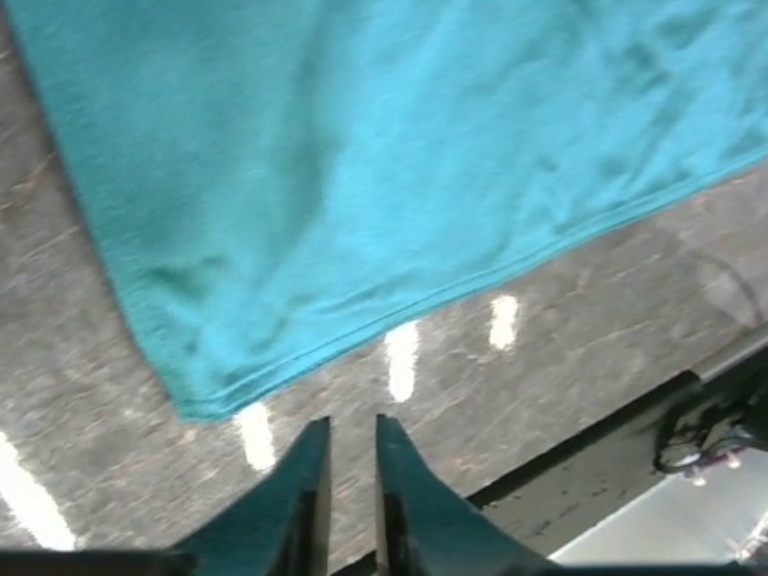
Input: Say whether the soft teal-green cloth napkin near (324,132) is less than 3 cm from the pincer tips. Return a boolean.
Output: False
